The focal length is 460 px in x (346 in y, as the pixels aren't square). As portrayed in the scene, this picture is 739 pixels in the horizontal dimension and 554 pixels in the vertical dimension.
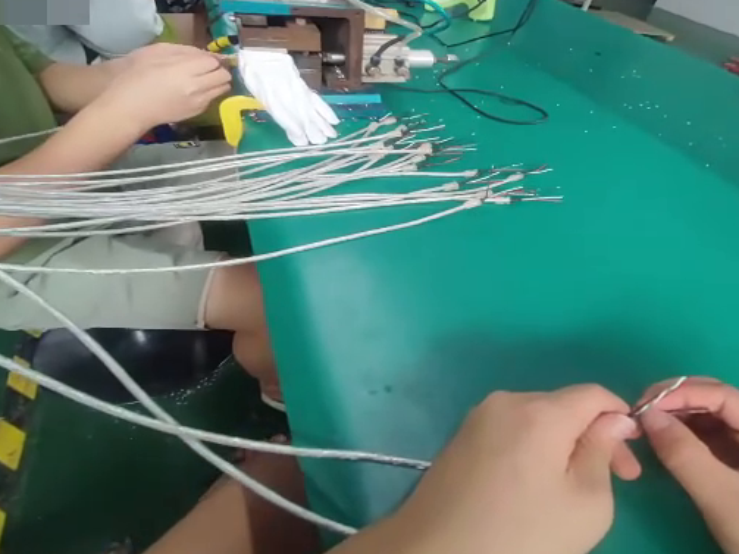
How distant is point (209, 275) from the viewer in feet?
2.164

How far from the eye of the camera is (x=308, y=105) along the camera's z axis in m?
0.515

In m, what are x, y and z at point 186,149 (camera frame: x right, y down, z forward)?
(-0.316, -0.304, 0.856)

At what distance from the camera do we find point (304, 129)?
19.73 inches

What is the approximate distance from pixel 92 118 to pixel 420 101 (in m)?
0.372

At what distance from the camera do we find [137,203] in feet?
1.259

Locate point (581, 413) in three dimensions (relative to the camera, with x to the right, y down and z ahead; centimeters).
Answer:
(10.4, 8.7, 23.1)

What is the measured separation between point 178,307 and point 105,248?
13.6 centimetres

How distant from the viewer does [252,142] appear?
1.713ft

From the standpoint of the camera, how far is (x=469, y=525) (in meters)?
0.210

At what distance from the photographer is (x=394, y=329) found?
14.00 inches

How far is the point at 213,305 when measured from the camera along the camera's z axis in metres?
0.674

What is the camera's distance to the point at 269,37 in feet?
1.560

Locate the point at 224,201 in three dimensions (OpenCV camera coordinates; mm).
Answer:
(-118, -87, 414)
